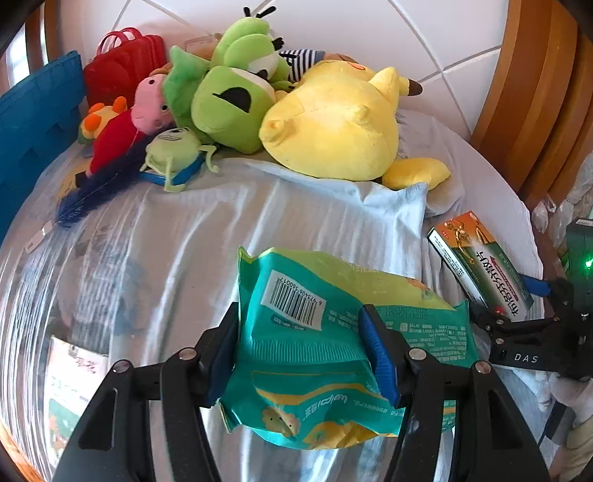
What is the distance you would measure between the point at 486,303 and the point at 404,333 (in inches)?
5.19

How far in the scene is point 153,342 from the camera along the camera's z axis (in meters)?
0.16

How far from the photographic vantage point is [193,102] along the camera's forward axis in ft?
0.76

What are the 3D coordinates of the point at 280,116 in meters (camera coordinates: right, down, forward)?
(-0.016, -0.126, 0.218)

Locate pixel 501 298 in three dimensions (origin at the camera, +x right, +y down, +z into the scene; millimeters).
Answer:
(207, 56, 169)

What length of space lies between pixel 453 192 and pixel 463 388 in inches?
11.57

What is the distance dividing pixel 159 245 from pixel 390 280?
21.8cm

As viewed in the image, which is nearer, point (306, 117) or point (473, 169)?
point (306, 117)

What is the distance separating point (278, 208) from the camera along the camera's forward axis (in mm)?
252

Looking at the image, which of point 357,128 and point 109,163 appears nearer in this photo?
point 357,128

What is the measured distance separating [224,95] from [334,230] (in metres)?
0.19

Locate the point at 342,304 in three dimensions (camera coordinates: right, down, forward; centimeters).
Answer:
(2.4, 3.2, 11.7)

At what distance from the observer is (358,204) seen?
25.4cm

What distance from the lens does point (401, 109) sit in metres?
0.49

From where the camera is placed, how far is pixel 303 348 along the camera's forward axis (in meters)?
0.09

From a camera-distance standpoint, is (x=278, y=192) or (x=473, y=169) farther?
(x=473, y=169)

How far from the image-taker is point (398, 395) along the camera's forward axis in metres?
0.06

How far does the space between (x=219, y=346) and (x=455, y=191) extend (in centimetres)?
33.8

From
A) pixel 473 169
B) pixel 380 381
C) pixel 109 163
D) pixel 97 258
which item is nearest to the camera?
pixel 380 381

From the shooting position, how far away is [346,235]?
23.2 centimetres

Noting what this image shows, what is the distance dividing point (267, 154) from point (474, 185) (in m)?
0.33

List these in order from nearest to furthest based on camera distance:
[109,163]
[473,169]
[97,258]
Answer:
[97,258], [109,163], [473,169]

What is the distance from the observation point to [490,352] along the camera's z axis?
0.13 m
